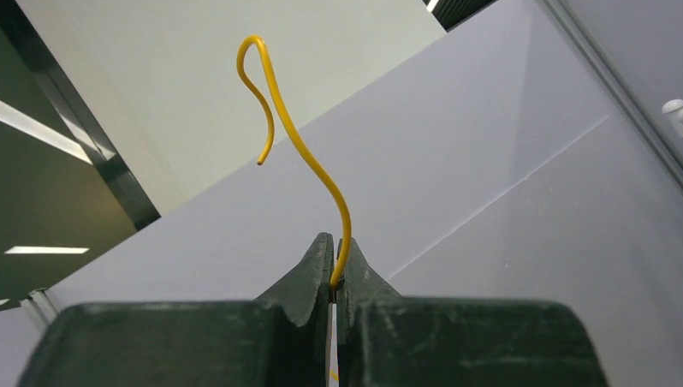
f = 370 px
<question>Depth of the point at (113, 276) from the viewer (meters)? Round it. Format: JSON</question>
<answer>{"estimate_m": 0.74}</answer>
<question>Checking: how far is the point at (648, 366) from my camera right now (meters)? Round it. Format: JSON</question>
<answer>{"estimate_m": 0.76}</answer>
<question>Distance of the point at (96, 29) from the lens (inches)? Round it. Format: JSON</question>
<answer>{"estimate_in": 50}</answer>
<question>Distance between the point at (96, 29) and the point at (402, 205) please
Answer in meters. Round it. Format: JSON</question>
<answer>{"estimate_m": 1.24}</answer>
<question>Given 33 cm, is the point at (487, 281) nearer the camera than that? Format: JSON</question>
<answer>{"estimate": false}</answer>
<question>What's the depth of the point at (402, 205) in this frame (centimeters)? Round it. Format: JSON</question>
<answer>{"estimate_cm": 79}</answer>
